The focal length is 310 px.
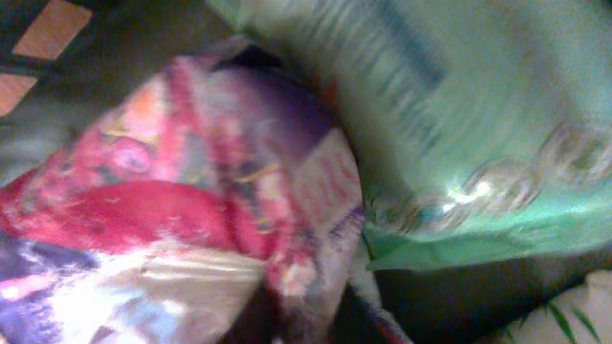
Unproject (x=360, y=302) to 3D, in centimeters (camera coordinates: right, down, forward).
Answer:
(1.3, 3.1, 7.3)

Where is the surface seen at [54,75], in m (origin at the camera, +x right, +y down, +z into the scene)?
(-0.139, -0.054, 0.169)

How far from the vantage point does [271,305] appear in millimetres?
77

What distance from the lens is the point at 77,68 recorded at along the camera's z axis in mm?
164

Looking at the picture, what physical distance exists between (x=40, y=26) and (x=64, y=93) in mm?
35

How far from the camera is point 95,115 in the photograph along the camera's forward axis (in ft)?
0.551

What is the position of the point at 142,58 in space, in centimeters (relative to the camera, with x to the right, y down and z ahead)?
(-8.2, -5.7, 15.3)

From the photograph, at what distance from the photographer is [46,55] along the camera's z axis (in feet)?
0.548

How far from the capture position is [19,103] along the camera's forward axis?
179mm

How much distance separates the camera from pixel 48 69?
0.169 meters

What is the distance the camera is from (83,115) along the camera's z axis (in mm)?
170

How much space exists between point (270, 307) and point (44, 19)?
19.0 centimetres

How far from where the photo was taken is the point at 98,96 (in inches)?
6.50

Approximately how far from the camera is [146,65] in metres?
0.153
